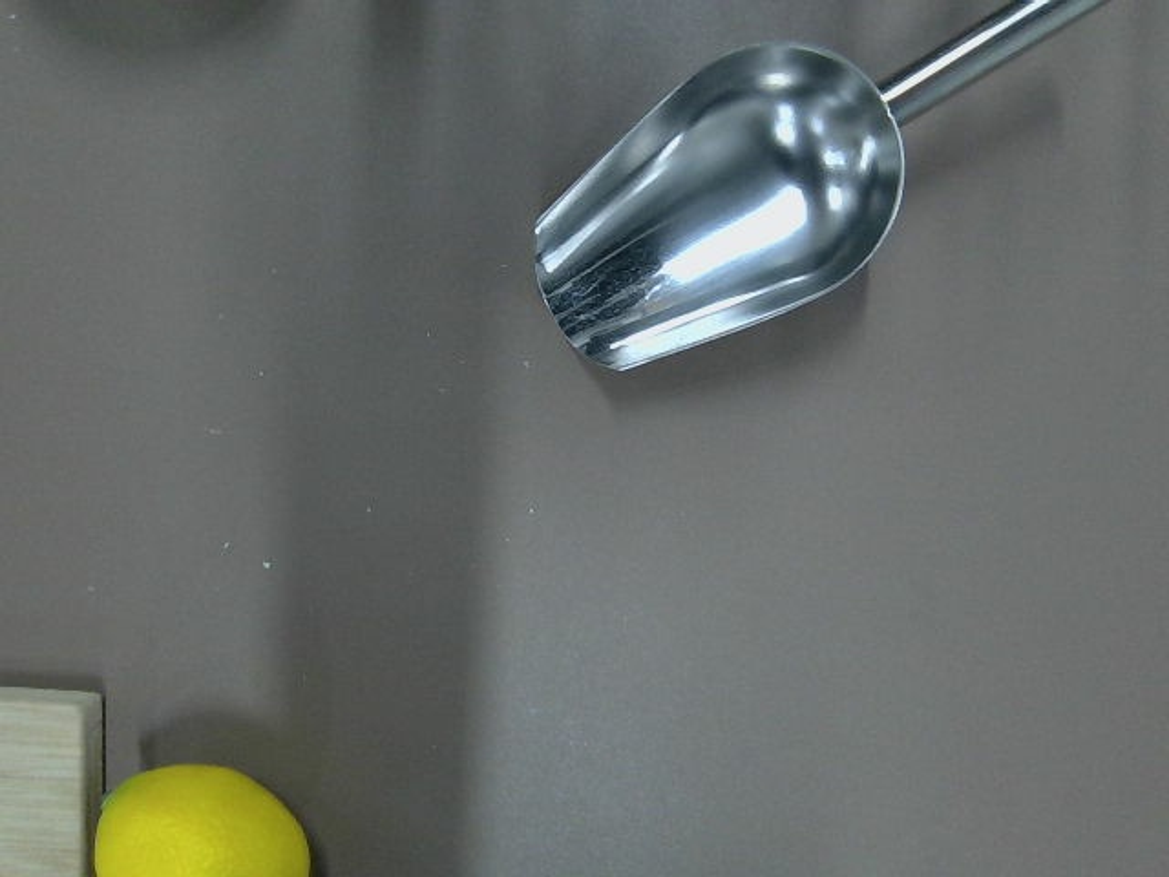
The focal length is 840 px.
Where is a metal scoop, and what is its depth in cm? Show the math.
Location: (749, 196)
Edges: (746, 48), (885, 234)
Apparent span = √((885 - 746)² + (234 - 48)²) = 232 px
True span ≈ 8.9 cm
Depth = focal length · true span / apparent span = 840 · 8.9 / 232 = 32.2 cm
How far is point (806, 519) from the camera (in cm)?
36.6
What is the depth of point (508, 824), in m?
0.374
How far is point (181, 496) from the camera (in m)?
0.374
